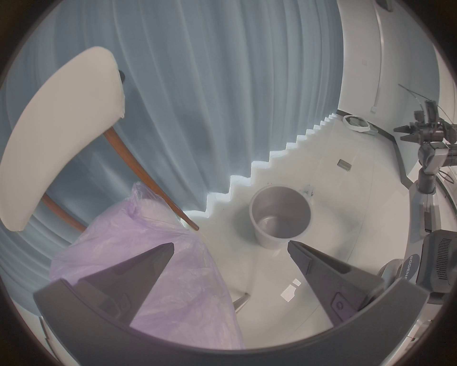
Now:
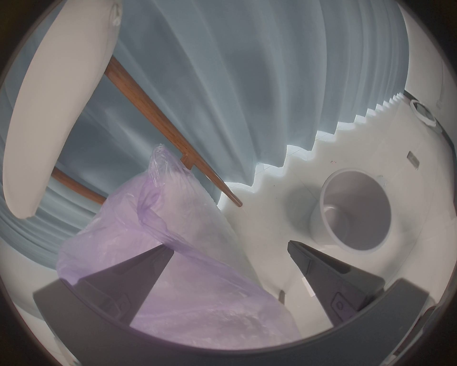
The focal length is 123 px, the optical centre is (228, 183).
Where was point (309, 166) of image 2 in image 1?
[250, 189]
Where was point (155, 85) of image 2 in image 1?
[128, 136]
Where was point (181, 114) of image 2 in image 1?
[145, 158]
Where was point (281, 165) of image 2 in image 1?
[227, 192]
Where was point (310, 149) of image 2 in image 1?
[249, 176]
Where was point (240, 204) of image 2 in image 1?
[197, 228]
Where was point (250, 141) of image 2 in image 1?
[200, 176]
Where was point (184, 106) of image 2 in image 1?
[148, 152]
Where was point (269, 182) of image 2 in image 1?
[219, 207]
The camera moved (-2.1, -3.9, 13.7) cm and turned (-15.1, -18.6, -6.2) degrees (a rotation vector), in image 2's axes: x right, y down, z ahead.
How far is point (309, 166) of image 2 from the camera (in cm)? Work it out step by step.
In image 1: (250, 189)
Lens distortion: too large to triangulate
Depth by eye ≈ 55.6 cm
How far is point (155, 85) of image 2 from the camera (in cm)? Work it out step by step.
In image 1: (128, 136)
Lens distortion: too large to triangulate
Depth by eye ≈ 23.4 cm
